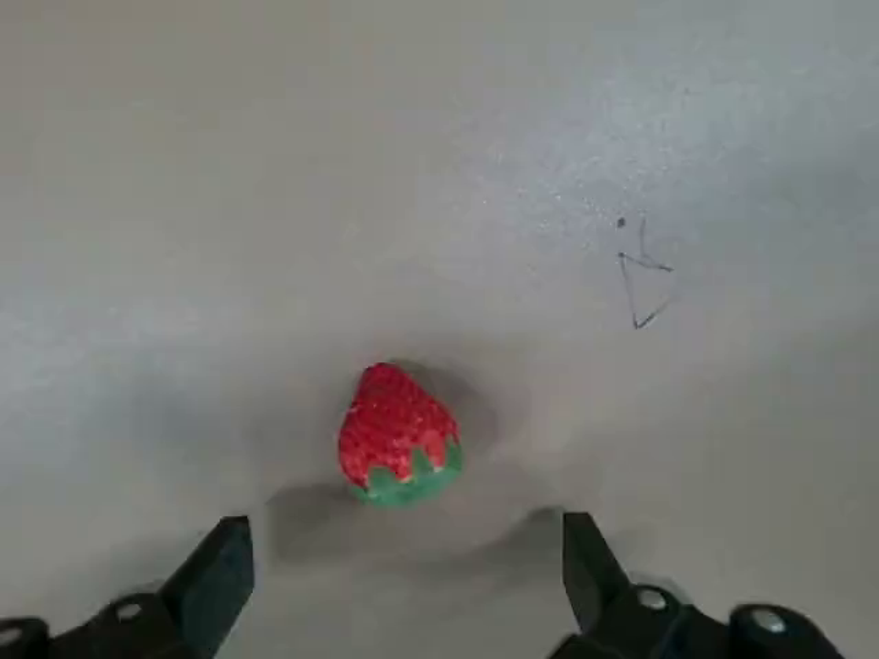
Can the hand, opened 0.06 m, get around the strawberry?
Yep
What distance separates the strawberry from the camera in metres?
0.133 m
